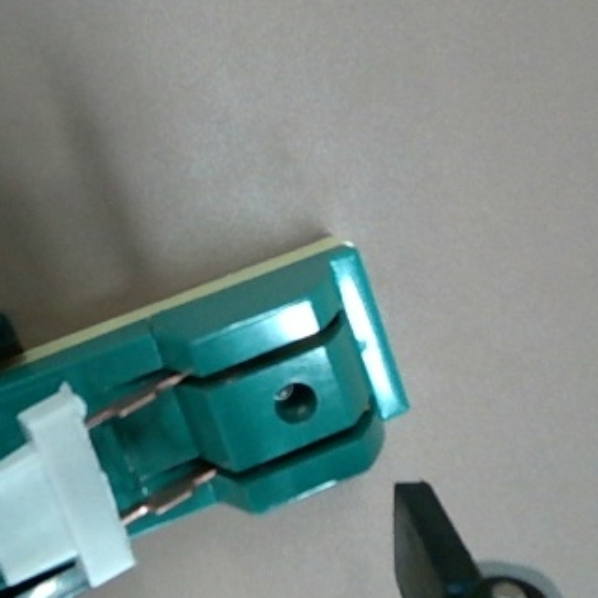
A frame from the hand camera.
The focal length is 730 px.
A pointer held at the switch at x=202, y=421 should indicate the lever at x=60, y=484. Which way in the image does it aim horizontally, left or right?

Left.

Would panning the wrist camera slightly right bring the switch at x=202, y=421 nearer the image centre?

No.

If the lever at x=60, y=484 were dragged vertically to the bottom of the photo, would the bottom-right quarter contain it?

No.

